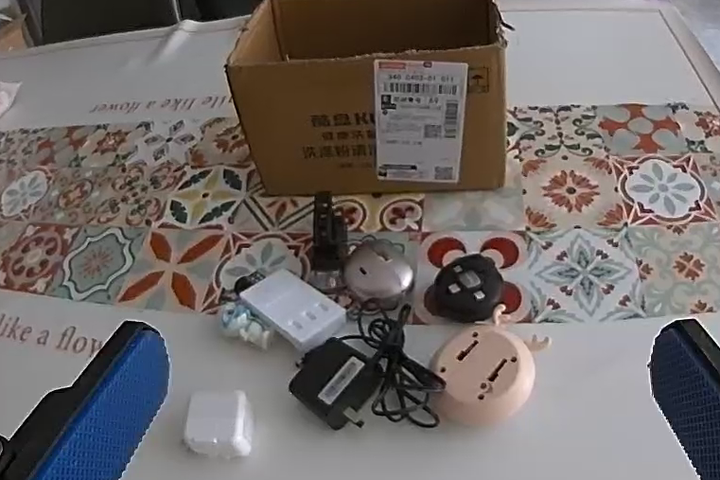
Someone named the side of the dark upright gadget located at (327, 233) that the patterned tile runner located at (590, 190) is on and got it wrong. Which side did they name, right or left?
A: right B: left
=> B: left
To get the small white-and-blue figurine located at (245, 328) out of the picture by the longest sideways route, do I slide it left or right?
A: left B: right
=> B: right
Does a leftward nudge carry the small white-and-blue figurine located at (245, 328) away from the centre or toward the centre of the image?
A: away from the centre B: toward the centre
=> A: away from the centre
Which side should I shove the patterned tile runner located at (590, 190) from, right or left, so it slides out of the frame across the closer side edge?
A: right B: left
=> B: left
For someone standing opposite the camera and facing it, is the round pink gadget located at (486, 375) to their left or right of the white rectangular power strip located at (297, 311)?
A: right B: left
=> B: left
